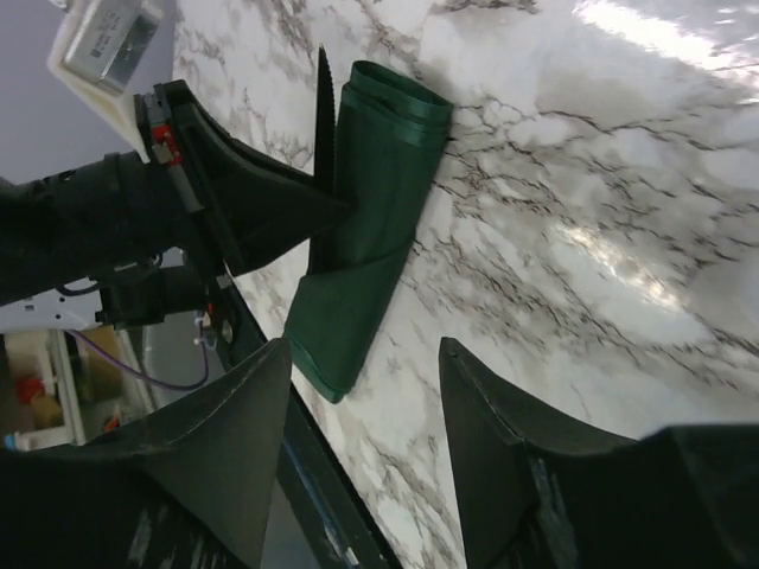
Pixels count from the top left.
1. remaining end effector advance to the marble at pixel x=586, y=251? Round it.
7 cm
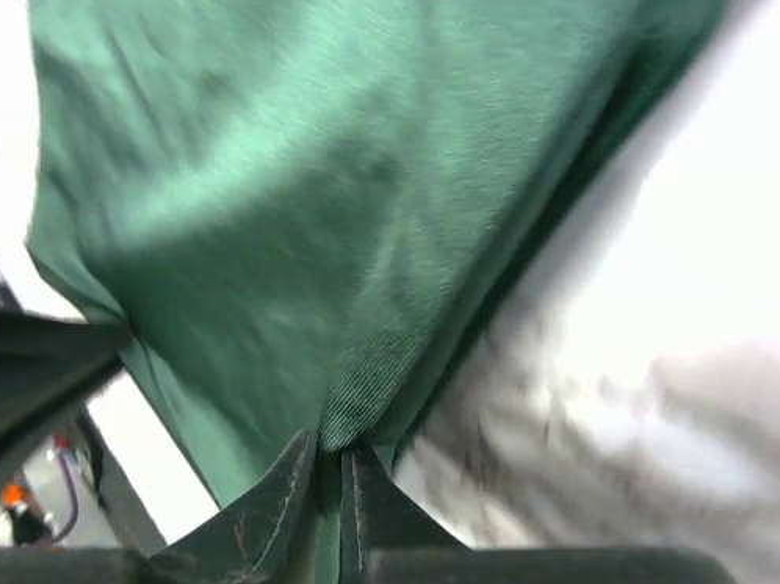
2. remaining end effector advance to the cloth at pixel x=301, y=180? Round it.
5 cm
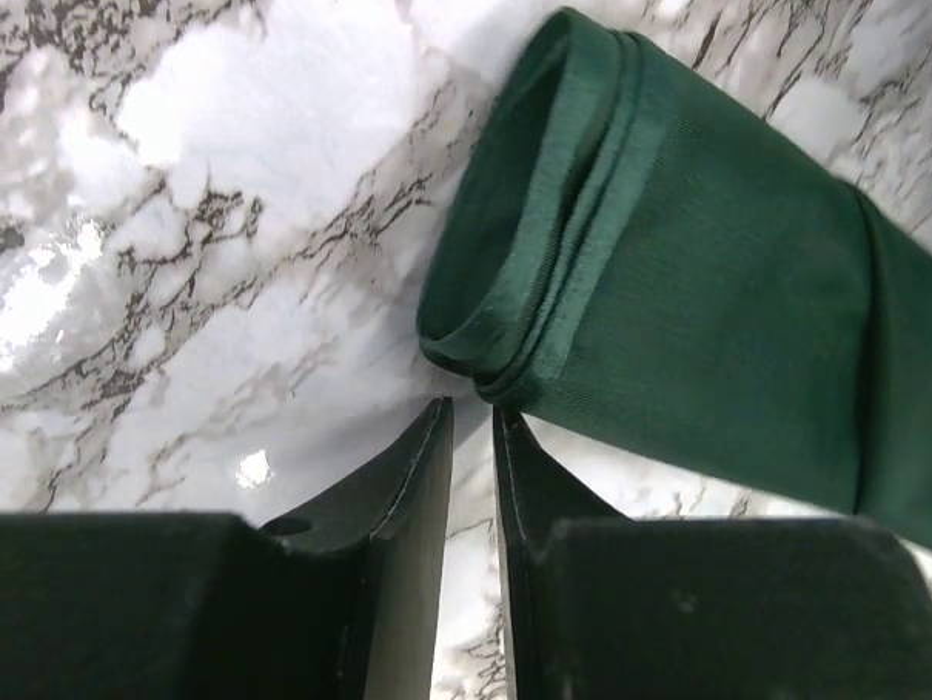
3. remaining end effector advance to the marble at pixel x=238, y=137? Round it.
2 cm
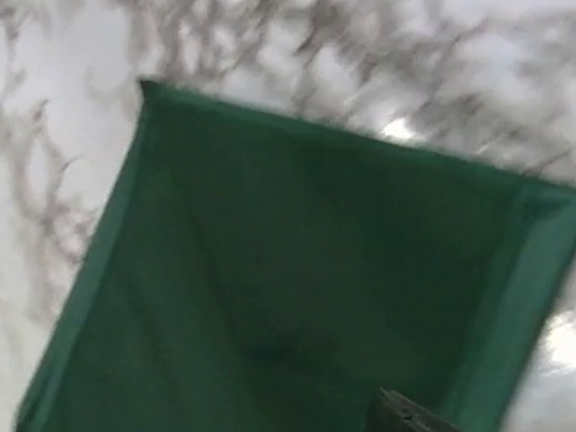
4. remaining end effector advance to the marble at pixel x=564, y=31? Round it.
21 cm
